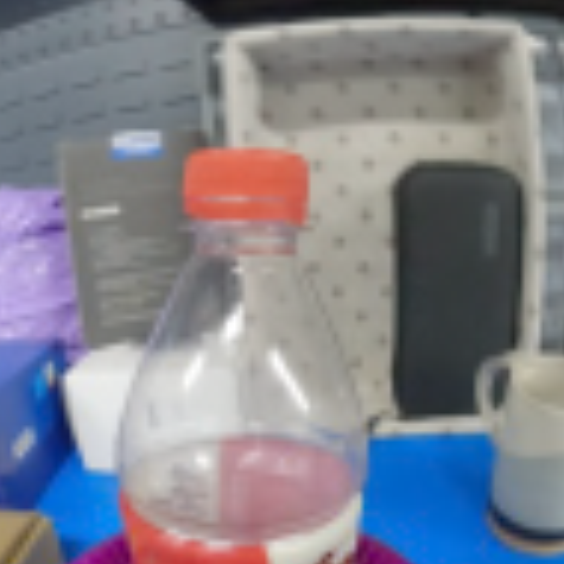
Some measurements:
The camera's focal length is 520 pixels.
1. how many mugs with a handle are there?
just one
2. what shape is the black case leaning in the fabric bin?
it's a long rectangle with rounded corners.
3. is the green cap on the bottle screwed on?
it's on, but the cap is red
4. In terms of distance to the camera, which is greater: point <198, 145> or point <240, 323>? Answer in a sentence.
Seen from the camera, of point <198, 145> and point <240, 323> the further one is point <198, 145>.
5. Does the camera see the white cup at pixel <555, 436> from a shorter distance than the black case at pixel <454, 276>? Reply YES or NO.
YES
